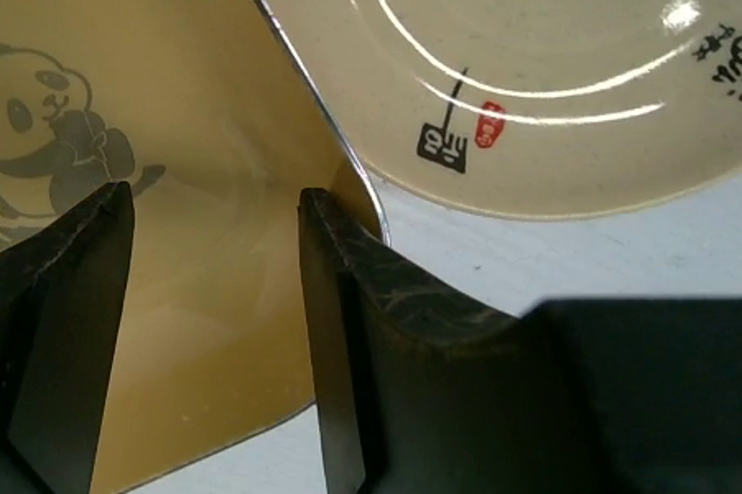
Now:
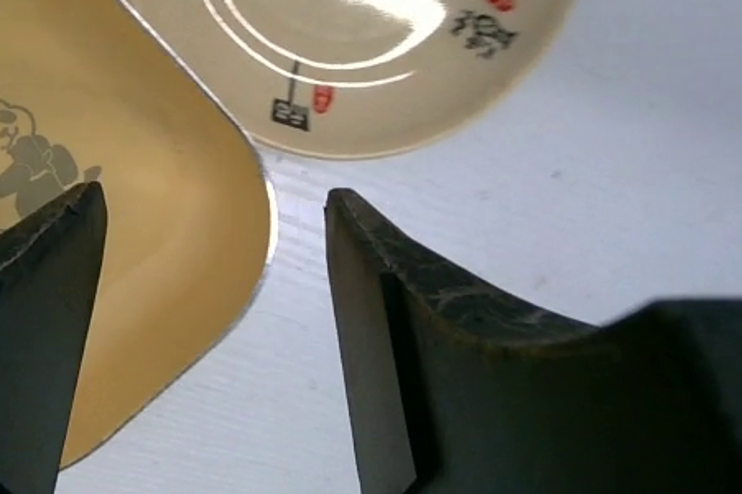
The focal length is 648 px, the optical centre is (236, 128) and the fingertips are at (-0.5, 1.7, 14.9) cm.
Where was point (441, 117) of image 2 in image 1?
[657, 178]
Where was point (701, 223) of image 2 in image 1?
out of view
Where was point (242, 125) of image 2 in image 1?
[353, 145]
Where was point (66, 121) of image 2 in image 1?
[131, 101]
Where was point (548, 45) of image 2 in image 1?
out of view
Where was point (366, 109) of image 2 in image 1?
[549, 153]
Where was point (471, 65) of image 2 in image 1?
[715, 106]
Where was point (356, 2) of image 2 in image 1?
[563, 3]
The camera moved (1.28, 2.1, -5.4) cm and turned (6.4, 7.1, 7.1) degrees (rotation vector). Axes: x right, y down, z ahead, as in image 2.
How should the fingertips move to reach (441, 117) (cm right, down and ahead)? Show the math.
Match in image 1: (657, 178)
Lens distortion: small
With the camera's turn undone = (657, 178) rotated by (-6.4, -7.1, -7.1) degrees = (561, 201)
Shift in x = 561 - 441 = 120 px
Pixels from centre = 561 - 236 = 325 px
Depth = (focal length * move right - pixels from centre * move ahead) / shift = (648 * 1.28 - 325 * (-5.4)) / 120 = (829.44 - (-1755)) / 120 = 2584.44 / 120 = 21.5 cm
Right of the camera = (x - centre x) * depth / focal length = (441 - 236) * 21.5 / 648 = 6.8 cm
Down from the camera = (y - centre y) * depth / focal length = (117 - 128) * 21.5 / 648 = -0.4 cm
From the fingertips = (right, down, depth) - fingertips = (6.8, -0.4, 21.5) - (-0.5, 1.7, 14.9) = (7.3, -2.1, 6.6) cm
Between the fingers? no
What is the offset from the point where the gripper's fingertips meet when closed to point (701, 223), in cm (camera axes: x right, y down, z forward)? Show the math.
Match in image 1: out of view, so can't triangulate
Depth ≈ 26.1 cm
Right of the camera ≈ 19.0 cm
Down from the camera ≈ 3.9 cm
From the fingertips = (right, down, depth) - fingertips = (19.0, 3.9, 26.1) - (-0.5, 1.7, 14.9) = (19.5, 2.2, 11.2) cm
Between the fingers? no
